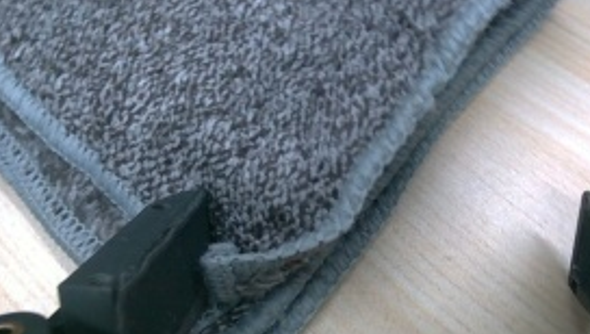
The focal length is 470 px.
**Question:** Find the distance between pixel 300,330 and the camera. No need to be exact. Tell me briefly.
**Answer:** Roughly 4 inches from the viewpoint.

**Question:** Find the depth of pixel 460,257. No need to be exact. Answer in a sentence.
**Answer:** Its depth is about 4 inches.

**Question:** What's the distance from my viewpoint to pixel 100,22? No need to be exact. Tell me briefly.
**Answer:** About 4 inches.

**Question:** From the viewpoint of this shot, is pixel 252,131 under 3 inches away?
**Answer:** No

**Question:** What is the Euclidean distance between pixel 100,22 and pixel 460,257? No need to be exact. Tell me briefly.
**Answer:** roughly 4 inches

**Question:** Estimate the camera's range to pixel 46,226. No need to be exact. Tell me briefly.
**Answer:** 4 inches or so.

